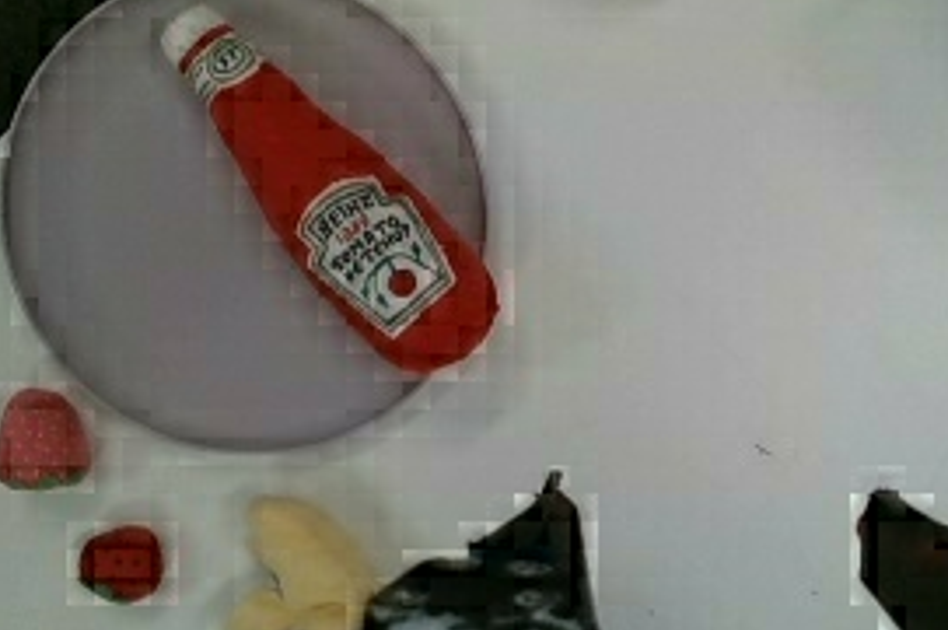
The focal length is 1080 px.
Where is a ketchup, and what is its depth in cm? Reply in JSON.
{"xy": [334, 225], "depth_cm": 50.1}
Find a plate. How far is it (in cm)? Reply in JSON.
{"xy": [110, 302], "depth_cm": 55.4}
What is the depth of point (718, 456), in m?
0.570
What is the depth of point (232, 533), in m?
0.564
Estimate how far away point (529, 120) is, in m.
0.575
